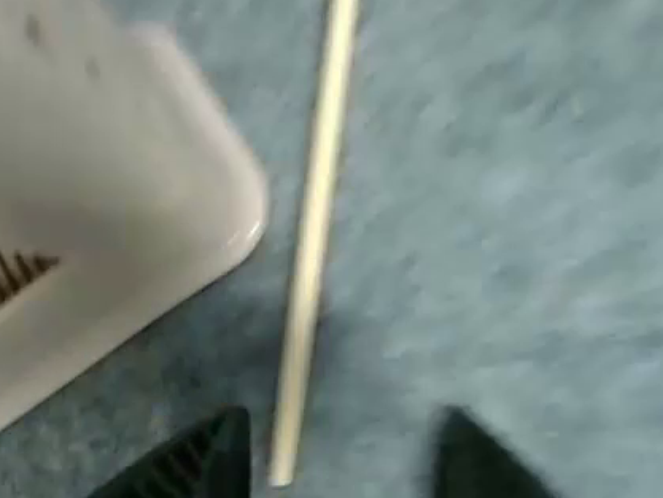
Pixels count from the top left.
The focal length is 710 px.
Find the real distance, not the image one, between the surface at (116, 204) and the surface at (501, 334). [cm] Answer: Approximately 8.9 centimeters.
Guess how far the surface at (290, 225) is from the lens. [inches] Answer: Approximately 7.5 inches.
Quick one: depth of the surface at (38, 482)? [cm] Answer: Approximately 20.4 centimeters.
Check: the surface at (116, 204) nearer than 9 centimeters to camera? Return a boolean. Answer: False
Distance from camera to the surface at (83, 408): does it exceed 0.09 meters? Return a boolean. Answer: True
